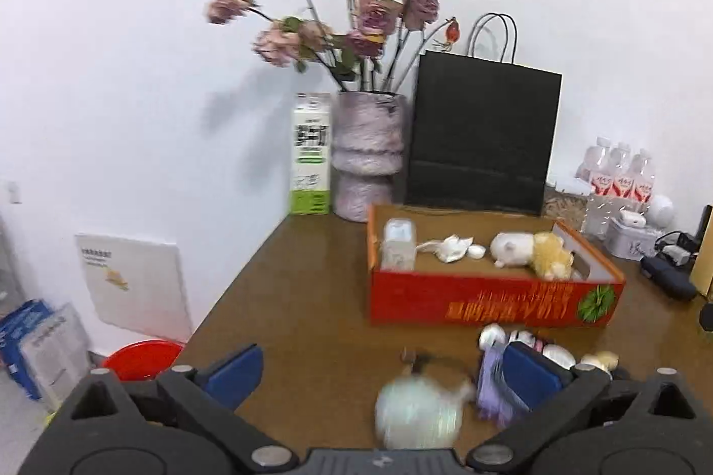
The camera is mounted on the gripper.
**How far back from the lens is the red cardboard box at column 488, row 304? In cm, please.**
41.0

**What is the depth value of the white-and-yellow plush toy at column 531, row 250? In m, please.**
0.554

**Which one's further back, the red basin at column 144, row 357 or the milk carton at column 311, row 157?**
red basin

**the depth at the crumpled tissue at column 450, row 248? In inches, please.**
22.6

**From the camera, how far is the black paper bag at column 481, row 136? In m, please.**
0.625

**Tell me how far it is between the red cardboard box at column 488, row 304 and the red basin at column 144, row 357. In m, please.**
0.999

